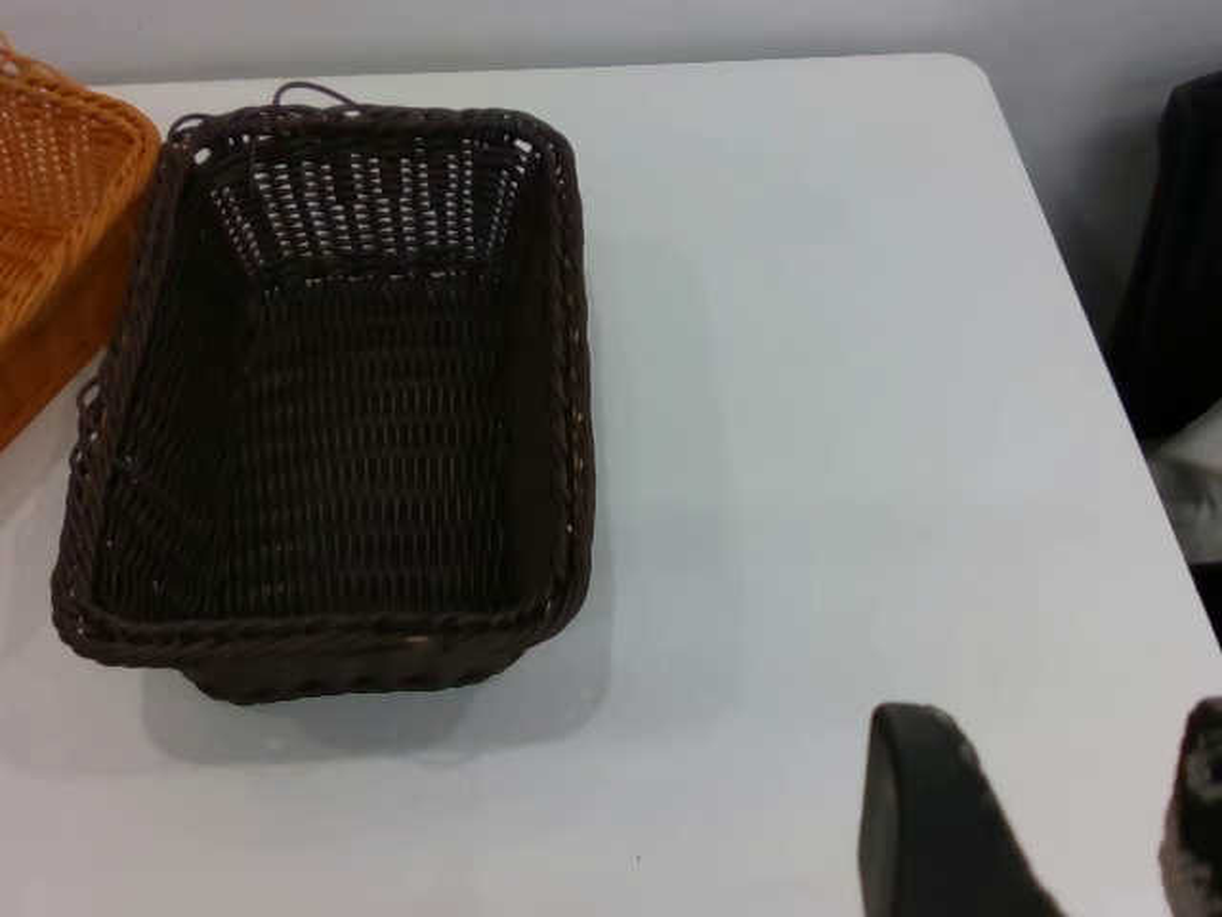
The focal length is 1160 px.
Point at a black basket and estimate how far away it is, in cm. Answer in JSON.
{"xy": [335, 402], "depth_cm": 57.6}
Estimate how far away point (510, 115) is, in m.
0.573
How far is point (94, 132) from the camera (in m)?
0.605
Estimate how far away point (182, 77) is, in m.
0.742
